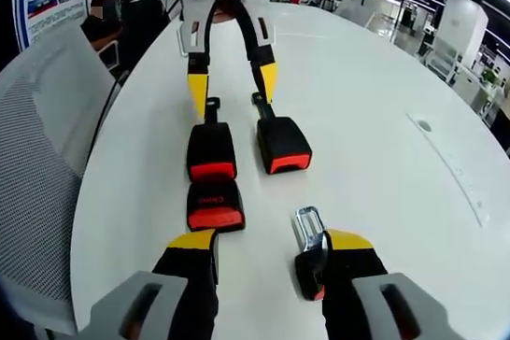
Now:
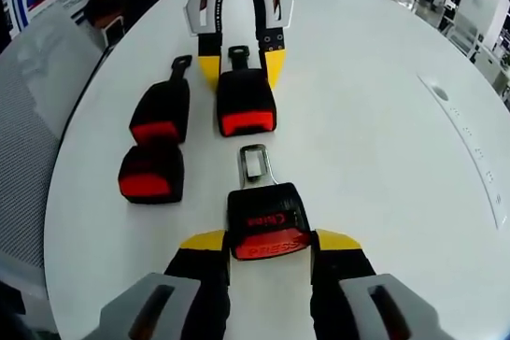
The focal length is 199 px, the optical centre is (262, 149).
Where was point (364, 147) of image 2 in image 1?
[369, 175]
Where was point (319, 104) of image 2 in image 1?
[333, 144]
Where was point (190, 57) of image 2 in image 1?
[215, 99]
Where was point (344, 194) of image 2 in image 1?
[361, 211]
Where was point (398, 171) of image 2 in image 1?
[395, 190]
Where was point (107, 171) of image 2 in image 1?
[154, 206]
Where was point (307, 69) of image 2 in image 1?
[318, 114]
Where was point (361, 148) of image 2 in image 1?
[367, 176]
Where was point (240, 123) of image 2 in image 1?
[282, 164]
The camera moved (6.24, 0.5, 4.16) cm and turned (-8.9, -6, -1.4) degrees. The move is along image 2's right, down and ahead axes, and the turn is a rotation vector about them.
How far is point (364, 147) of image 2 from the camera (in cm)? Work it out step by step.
Match in image 1: (369, 175)
Lens distortion: too large to triangulate
Depth ≈ 17.5 cm
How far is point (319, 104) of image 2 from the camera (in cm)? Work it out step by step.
Match in image 1: (333, 144)
Lens distortion: small
With the camera's turn undone = (333, 144) rotated by (8.9, 6, 1.4) degrees = (359, 114)
Shift in x = 359 − 319 = 40 px
Pixels from centre = 359 − 262 = 97 px
Depth = (focal length × move right − pixels from centre × move ahead) / shift = (199 × 6.24 − 97 × 4.16) / 40 = (1241.76 − 403.52) / 40 = 838.24 / 40 = 21.0 cm
